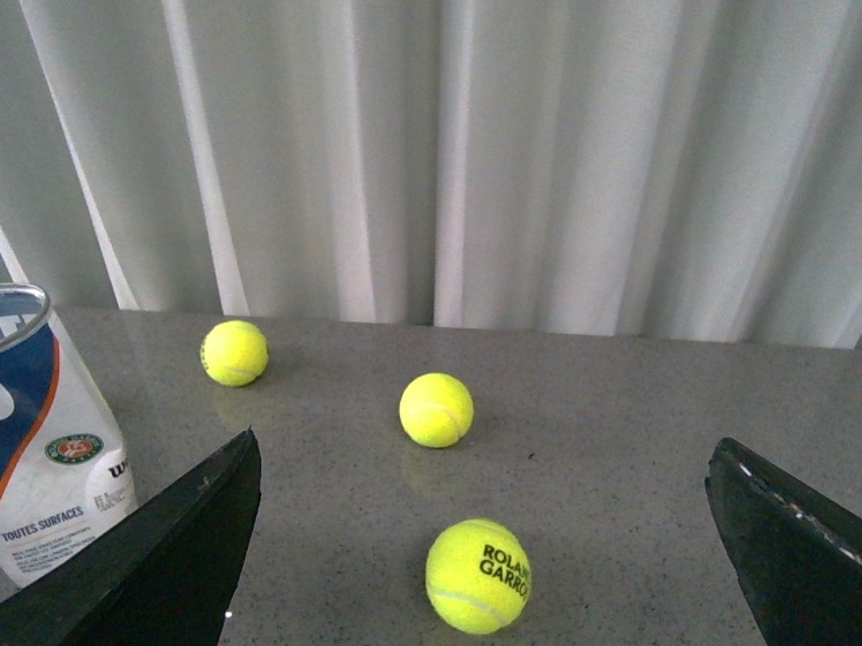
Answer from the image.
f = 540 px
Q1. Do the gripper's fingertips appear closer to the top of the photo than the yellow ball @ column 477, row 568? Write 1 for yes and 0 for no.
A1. 1

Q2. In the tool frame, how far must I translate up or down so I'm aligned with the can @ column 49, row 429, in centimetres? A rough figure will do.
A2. Down by 11 cm

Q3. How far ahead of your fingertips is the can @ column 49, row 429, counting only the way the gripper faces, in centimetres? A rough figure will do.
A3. 13 cm

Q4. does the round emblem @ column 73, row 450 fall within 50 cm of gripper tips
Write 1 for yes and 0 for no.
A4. 1

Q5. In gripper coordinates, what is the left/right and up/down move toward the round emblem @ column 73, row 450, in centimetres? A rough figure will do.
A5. Left by 20 cm / down by 13 cm

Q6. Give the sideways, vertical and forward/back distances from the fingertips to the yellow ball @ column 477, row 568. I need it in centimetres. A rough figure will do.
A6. Right by 2 cm / down by 22 cm / forward by 13 cm

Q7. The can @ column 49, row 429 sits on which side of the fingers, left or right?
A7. Left

